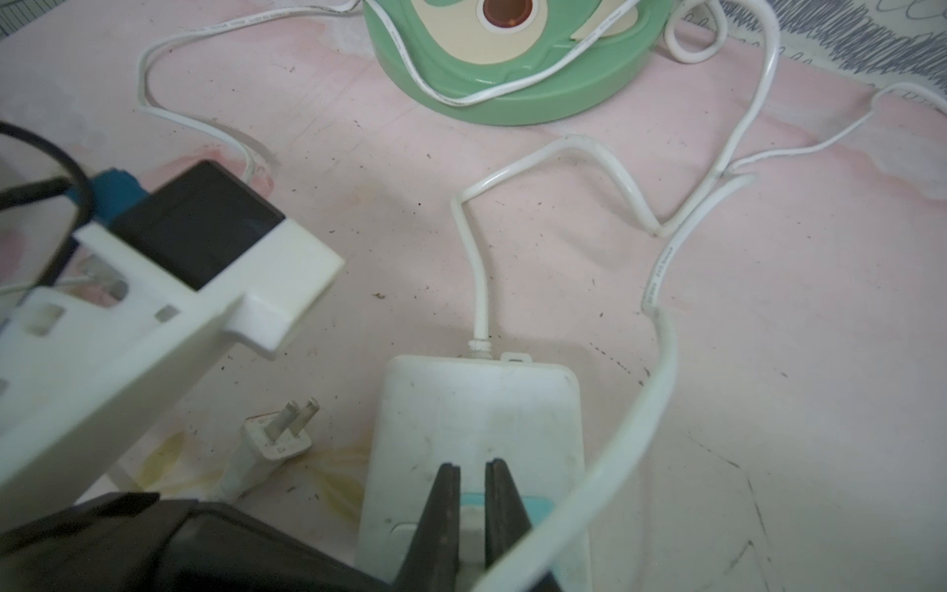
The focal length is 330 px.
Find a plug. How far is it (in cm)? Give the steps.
Position in the image: (274, 438)
Opposite edges: (242, 424), (274, 469)
Apparent size = √((274 - 242)² + (469 - 424)²) = 55 px
True size ≈ 2.4 cm
Distance = focal length × true size / apparent size = 330 × 2.4 / 55 = 14.4 cm
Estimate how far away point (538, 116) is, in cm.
21.1
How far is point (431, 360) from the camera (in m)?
0.138
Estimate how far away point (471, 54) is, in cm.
20.8
